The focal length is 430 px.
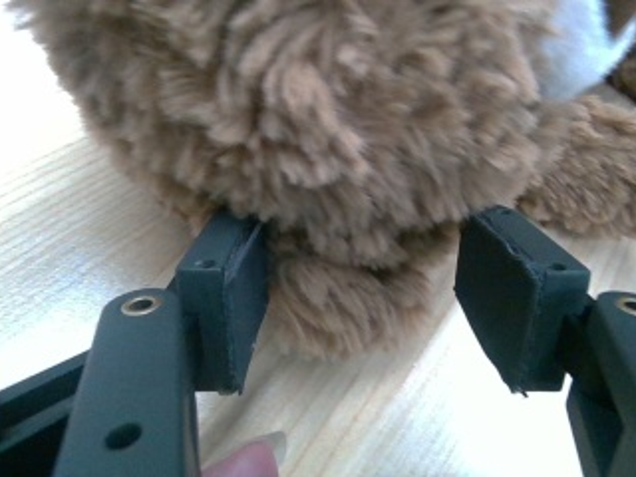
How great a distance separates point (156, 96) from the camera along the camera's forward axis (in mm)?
78

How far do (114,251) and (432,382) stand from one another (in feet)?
0.340

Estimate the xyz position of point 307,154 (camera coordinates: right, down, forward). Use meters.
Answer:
(-0.002, -0.015, 0.075)

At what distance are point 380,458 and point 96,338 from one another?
0.087 m

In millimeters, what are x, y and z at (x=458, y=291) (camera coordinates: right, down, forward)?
(35, 13, 105)

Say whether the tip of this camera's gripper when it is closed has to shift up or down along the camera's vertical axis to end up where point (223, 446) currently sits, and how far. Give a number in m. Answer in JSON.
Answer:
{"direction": "down", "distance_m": 0.052}

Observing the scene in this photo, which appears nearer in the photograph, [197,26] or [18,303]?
[197,26]

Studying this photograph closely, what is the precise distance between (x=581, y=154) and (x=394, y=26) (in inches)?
4.40

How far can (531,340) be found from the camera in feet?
0.248

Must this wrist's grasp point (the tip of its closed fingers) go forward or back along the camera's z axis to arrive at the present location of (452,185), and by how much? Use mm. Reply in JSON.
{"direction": "back", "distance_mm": 30}

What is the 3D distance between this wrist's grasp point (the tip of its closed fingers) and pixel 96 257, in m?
0.080

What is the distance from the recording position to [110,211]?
0.134 m

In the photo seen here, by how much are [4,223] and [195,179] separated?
7.7 cm

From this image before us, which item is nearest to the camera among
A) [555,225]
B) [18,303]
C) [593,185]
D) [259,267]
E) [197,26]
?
[197,26]

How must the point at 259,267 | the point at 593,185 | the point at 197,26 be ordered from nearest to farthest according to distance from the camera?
the point at 197,26 → the point at 259,267 → the point at 593,185

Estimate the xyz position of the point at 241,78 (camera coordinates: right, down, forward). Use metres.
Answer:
(-0.012, -0.026, 0.071)

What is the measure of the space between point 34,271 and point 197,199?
6.2 centimetres

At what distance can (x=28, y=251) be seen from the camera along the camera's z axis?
0.123 meters

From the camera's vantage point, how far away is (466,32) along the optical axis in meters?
0.066

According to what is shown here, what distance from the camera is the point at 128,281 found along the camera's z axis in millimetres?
126

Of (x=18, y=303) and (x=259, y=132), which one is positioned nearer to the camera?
(x=259, y=132)

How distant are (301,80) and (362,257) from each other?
4.0 cm

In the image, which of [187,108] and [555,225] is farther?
[555,225]

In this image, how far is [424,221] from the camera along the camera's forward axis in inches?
3.44

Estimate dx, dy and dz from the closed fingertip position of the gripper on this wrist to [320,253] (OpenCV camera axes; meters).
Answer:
(-0.014, 0.001, -0.017)

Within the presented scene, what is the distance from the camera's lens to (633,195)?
0.139 metres

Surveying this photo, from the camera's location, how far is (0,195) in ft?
0.422
